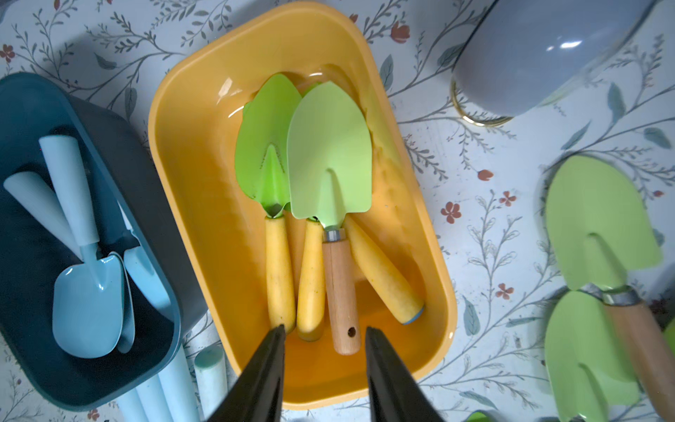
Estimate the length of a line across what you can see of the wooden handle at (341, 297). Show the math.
Actual size ≈ 2.1 cm
Edge pixels: (327, 299), (355, 296)
Size in pixels = √((355 - 327)² + (299 - 296)²) = 28 px
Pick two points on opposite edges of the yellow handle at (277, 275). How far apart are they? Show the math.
Actual size ≈ 2.1 cm
Edge pixels: (266, 276), (292, 274)
Size in pixels = √((292 - 266)² + (276 - 274)²) = 26 px
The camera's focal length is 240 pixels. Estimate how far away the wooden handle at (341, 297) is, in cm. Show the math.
Depth = focal length · actual size / size in pixels = 240 · 2.1 / 28 = 18.0 cm
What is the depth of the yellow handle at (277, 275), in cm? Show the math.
Depth = focal length · actual size / size in pixels = 240 · 2.1 / 26 = 19.4 cm
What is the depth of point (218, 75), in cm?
18.1
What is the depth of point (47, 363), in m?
0.204
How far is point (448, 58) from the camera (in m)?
0.199
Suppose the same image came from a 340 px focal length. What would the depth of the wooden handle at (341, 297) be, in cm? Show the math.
Depth = focal length · actual size / size in pixels = 340 · 2.1 / 28 = 25.5 cm
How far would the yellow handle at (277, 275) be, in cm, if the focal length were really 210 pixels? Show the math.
Depth = focal length · actual size / size in pixels = 210 · 2.1 / 26 = 17.0 cm
